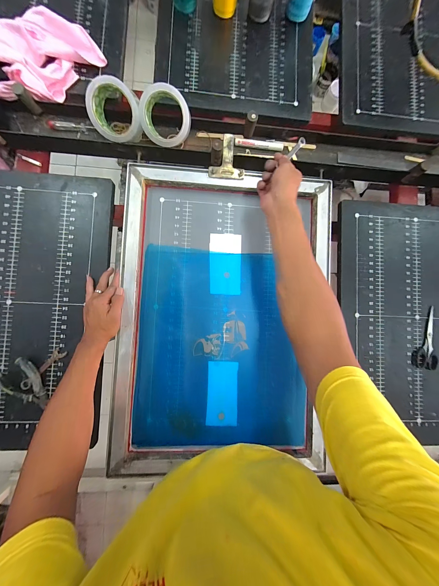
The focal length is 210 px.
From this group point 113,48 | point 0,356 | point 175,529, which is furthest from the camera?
point 113,48

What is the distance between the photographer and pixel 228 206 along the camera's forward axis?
1.635 feet

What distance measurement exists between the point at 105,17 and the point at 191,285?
68.9 cm

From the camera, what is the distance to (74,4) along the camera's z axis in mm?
504

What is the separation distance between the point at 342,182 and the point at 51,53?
1.547 metres

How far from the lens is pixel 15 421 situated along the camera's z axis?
1.453 feet

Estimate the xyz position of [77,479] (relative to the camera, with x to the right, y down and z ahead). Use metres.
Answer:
(-0.216, 0.284, 0.316)

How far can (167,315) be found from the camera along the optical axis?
0.476m

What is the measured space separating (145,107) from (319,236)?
0.463 m

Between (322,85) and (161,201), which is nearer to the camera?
(161,201)

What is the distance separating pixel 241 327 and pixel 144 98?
0.515m

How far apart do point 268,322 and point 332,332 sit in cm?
18.4

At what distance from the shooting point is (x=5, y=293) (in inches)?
17.83

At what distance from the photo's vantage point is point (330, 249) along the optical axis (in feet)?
1.601

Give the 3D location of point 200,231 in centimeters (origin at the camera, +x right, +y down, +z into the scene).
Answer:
(-4.4, -14.6, 49.1)

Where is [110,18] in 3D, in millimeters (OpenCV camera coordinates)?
(-267, -671, 508)

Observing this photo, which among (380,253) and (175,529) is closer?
(175,529)

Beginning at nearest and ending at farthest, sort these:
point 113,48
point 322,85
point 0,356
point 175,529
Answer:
point 175,529 < point 0,356 < point 113,48 < point 322,85

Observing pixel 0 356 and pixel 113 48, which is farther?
pixel 113 48

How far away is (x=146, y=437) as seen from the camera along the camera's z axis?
0.457m

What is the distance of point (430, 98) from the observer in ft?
1.870

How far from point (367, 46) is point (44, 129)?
86.8 cm

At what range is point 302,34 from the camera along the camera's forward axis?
55.4cm
